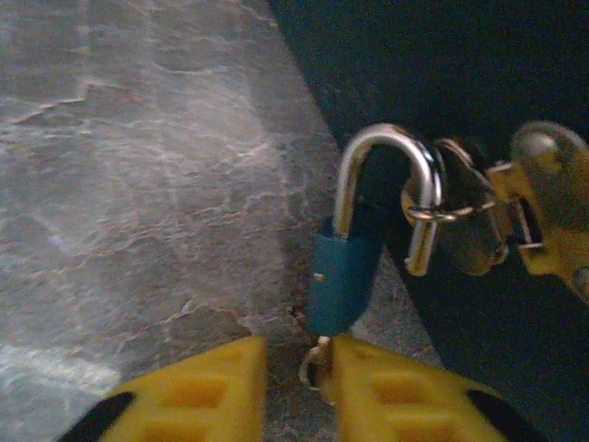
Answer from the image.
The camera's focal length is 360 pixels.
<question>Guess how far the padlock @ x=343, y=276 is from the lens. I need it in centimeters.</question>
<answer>Approx. 8.2 cm.</answer>
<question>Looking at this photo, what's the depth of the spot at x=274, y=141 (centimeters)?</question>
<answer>Approx. 9.5 cm.</answer>
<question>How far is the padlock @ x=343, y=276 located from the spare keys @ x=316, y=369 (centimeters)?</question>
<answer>Approx. 3.2 cm.</answer>
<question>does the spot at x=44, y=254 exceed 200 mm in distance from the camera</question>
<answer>No.</answer>
